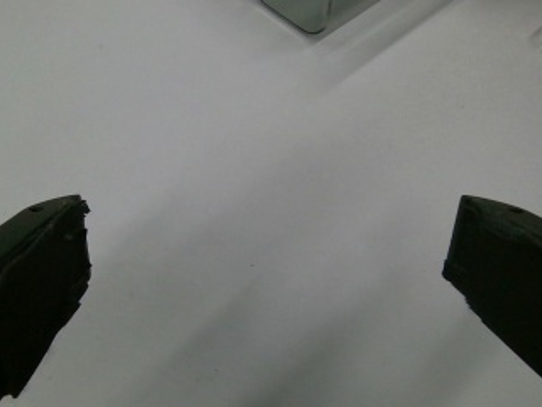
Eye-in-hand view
Input: Checking: how far is point (341, 128) from my camera right now?
Output: 169 mm.
Input: Checking: how far is point (107, 178) from my camera right now?
Output: 160 mm.
Input: Depth check: which is nearer the camera, point (75, 50) or point (537, 211)?
Output: Point (537, 211).
Input: How far back from point (393, 317) is point (16, 38) along the optical axis?
Output: 71 mm.
Input: Based on this photo, what's the distance between point (75, 50) and point (36, 256)?
Output: 176 mm.
Input: How far off is point (36, 256) from whoever took this picture?
Output: 65 mm.
